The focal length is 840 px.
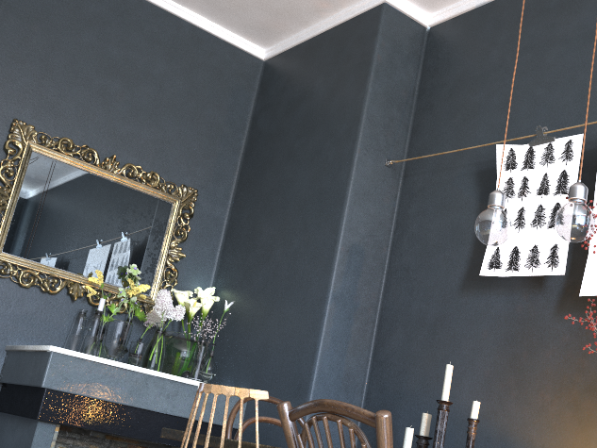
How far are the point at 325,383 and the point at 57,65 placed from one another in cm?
211

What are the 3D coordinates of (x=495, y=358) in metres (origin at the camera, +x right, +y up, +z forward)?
(0.77, -0.53, 3.24)

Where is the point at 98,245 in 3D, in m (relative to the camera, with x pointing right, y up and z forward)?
(-1.01, -0.11, 4.28)

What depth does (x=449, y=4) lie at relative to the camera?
4152 mm

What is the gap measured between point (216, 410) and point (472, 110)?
1827 millimetres

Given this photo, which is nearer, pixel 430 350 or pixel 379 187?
pixel 430 350

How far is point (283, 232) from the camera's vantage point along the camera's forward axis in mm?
4233

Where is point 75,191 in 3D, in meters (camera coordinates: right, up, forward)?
(-1.12, 0.16, 4.25)

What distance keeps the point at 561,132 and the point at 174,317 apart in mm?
1999

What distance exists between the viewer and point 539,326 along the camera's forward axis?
3.11 metres

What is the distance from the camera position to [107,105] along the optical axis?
442 centimetres

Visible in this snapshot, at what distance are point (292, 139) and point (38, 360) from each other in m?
1.73

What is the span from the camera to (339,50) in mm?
4367

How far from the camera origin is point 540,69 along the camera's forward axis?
3547 millimetres

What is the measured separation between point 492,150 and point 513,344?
2.95 ft

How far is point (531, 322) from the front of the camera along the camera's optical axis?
3.15 m

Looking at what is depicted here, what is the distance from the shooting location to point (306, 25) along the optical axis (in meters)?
4.64

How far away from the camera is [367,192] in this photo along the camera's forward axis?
3.94m

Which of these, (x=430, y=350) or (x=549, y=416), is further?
(x=430, y=350)

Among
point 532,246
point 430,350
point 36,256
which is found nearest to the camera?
point 532,246

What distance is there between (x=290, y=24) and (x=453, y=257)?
179 cm

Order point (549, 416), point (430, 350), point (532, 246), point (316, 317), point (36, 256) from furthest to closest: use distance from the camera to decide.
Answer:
1. point (36, 256)
2. point (316, 317)
3. point (430, 350)
4. point (532, 246)
5. point (549, 416)
